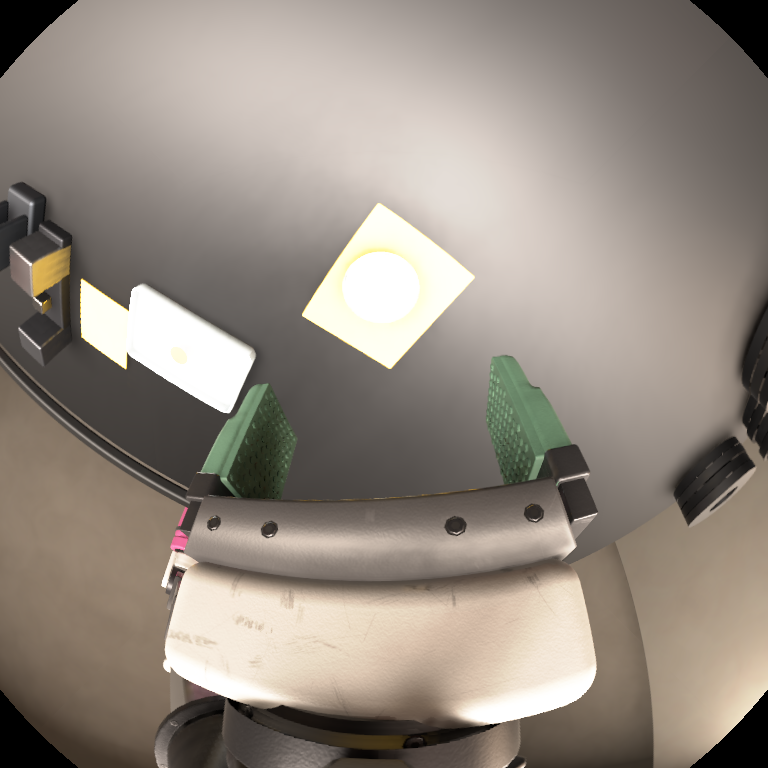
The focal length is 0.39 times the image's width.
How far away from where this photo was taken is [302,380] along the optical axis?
30.6cm

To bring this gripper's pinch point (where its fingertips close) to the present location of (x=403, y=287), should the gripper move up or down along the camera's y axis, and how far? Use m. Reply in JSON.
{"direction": "up", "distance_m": 0.083}

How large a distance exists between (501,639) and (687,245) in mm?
400

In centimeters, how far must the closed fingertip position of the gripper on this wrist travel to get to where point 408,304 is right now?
12.4

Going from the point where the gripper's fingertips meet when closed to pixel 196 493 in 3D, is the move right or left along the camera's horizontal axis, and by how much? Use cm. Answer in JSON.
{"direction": "left", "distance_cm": 6.0}

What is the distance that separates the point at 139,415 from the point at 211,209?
35.4 cm

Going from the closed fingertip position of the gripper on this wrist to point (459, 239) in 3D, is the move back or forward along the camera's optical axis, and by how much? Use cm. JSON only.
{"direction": "forward", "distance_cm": 8.2}

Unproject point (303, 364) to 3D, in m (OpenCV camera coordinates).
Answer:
(-0.082, -0.020, 0.293)

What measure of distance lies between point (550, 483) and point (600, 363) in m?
0.312

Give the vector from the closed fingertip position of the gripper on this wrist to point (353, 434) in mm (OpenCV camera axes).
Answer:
(-37, 53, 225)

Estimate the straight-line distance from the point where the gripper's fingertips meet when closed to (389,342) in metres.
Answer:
0.148

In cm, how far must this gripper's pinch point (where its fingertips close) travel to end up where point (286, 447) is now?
5.0

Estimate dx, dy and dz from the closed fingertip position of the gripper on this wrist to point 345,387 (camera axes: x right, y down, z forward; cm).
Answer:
(-4.0, -0.5, 18.0)

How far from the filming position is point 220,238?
0.210 metres

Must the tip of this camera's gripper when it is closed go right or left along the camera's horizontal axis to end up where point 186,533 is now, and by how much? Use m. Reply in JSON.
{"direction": "left", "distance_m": 0.061}

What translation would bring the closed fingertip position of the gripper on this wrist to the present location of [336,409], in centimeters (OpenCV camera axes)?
(-5.3, 2.0, 20.0)

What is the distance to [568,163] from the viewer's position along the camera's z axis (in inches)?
6.32

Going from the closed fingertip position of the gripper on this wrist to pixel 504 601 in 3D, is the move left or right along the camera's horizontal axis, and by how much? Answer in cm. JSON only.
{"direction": "right", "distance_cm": 2.3}

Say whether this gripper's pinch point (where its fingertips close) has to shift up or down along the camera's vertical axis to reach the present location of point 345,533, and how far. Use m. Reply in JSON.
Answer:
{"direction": "down", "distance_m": 0.024}

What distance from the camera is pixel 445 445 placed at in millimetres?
367
